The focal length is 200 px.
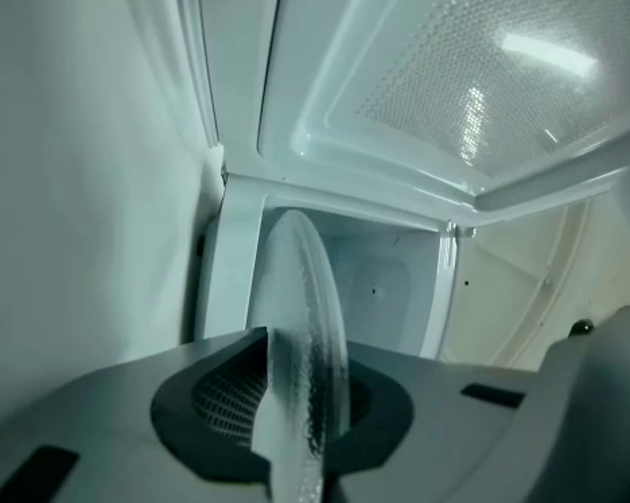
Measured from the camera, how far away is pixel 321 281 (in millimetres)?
92

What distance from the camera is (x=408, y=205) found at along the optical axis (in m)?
0.148

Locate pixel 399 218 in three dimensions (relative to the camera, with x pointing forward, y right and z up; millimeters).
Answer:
(169, 72, 27)

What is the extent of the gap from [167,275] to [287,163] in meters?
0.095

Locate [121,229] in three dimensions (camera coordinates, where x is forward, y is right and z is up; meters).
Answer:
(0.050, -0.066, 0.006)

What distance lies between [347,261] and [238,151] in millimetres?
312

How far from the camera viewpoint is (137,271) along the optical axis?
0.066m

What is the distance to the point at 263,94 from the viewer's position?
57 millimetres

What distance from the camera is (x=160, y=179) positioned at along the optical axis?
0.070 m

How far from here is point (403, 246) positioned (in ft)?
0.789

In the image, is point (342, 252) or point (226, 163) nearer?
point (226, 163)

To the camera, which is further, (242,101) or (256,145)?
(256,145)

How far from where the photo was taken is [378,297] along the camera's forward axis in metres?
0.298

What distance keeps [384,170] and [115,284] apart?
137 millimetres

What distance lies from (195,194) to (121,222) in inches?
3.02

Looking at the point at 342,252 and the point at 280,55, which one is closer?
the point at 280,55

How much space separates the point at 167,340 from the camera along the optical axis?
0.351 feet

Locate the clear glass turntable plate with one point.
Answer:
[304, 312]
